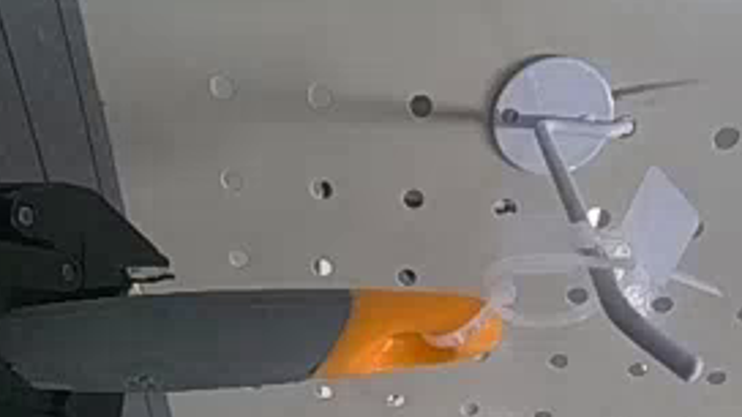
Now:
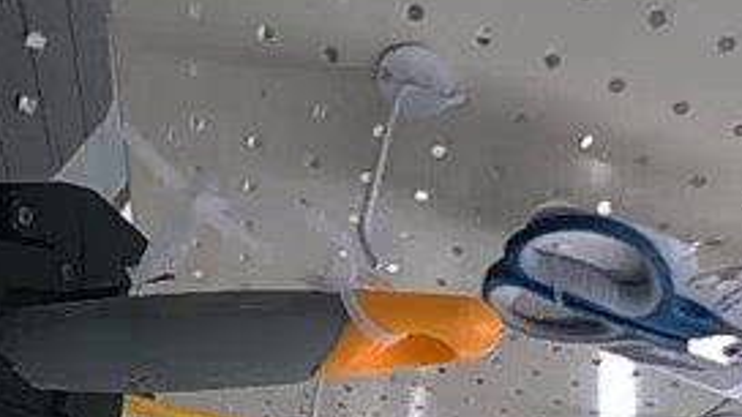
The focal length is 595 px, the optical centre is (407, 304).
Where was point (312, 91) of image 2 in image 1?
out of view
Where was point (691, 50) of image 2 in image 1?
out of view
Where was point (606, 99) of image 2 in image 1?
out of view
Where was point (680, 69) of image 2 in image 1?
out of view
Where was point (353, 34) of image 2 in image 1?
out of view
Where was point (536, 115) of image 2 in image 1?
out of view
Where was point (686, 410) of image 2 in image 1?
out of view
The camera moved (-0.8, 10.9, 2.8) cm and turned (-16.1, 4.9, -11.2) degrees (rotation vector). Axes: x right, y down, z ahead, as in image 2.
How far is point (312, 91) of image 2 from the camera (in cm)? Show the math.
In image 1: out of view, so can't triangulate
Depth by eye ≈ 26.6 cm
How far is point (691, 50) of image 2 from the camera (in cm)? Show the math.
In image 1: out of view, so can't triangulate
Depth by eye ≈ 22.7 cm
